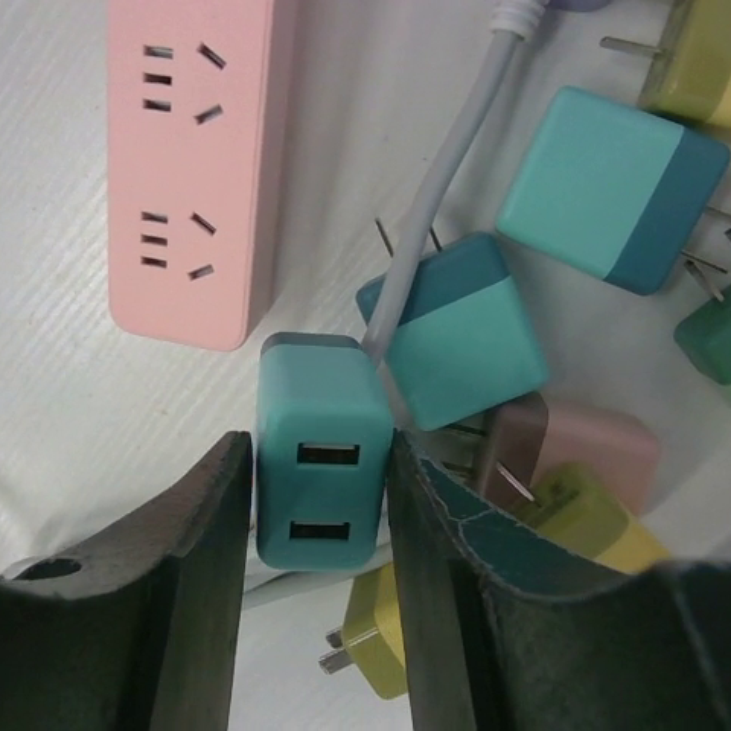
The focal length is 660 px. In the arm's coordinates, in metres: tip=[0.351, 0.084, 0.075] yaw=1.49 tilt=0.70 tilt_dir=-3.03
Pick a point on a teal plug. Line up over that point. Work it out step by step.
Teal plug: pixel (325, 422)
Where the gripper would land: (317, 441)
Gap right in the image ≈ 0.004 m
Gap up in the image ≈ 0.009 m
Image right, in the arm's axes = (cos(yaw), sin(yaw)) = (cos(1.49), sin(1.49)) = (0.081, 0.997)
Image up, in the arm's axes = (-sin(yaw), cos(yaw)) = (-0.997, 0.081)
Move = gap right × image right + gap up × image up = 0.004 × (0.081, 0.997) + 0.009 × (-0.997, 0.081) = (-0.009, 0.005) m
Target = tip + move = (0.351, 0.084) + (-0.009, 0.005) = (0.342, 0.089) m
Distance to move = √((-0.009)² + 0.005²) = 0.010 m
Lined up already (within 0.02 m)? 0.010 < 0.02, so yes
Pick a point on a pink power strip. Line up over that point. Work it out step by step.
Pink power strip: pixel (200, 52)
Where the gripper would land: (317, 441)
Gap right in the image ≈ -0.035 m
Gap up in the image ≈ 0.090 m
Image right, in the arm's axes = (cos(yaw), sin(yaw)) = (cos(1.49), sin(1.49)) = (0.081, 0.997)
Image up, in the arm's axes = (-sin(yaw), cos(yaw)) = (-0.997, 0.081)
Move = gap right × image right + gap up × image up = -0.035 × (0.081, 0.997) + 0.090 × (-0.997, 0.081) = (-0.093, -0.028) m
Target = tip + move = (0.351, 0.084) + (-0.093, -0.028) = (0.258, 0.056) m
Distance to move = √((-0.093)² + (-0.028)²) = 0.097 m
Lined up already (within 0.02 m)? 0.097 ≥ 0.02, so no
